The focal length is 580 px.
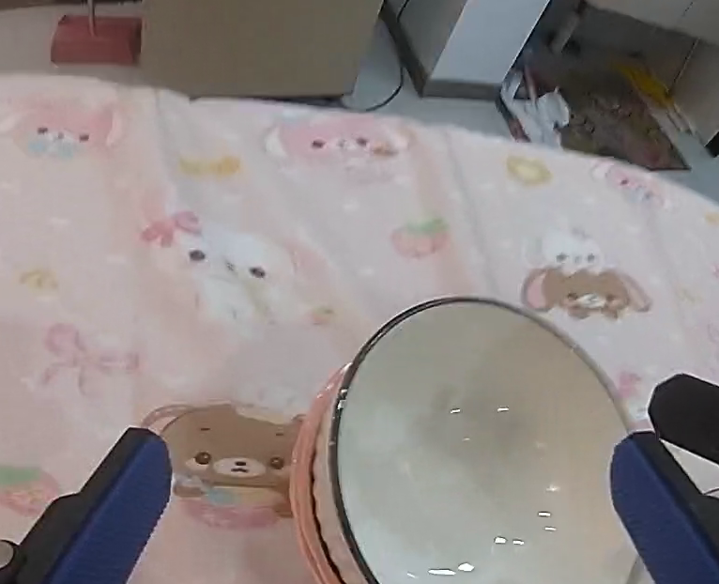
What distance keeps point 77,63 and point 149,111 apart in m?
1.14

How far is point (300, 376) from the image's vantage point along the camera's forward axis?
9.27 inches

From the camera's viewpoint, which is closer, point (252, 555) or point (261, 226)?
point (252, 555)

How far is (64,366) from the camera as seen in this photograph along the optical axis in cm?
21.0

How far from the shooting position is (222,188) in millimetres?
275

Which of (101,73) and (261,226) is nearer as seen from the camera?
(261,226)

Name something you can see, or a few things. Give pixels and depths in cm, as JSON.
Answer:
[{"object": "bowl", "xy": [474, 493], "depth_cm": 18.5}]

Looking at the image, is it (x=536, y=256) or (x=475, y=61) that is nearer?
(x=536, y=256)

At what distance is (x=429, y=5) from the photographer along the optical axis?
52.77 inches

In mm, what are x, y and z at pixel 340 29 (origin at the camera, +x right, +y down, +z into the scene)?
(-44, -547, 1117)

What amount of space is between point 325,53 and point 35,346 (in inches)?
43.06

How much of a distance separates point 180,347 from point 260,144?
12.7cm

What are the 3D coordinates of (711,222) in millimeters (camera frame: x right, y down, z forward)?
(274, -53, 388)

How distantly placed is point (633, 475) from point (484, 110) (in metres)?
1.51

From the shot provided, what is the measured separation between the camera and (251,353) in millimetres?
233

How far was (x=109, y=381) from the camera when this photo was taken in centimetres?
21.3

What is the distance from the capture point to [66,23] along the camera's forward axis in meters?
1.15

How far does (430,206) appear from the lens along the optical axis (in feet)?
1.00
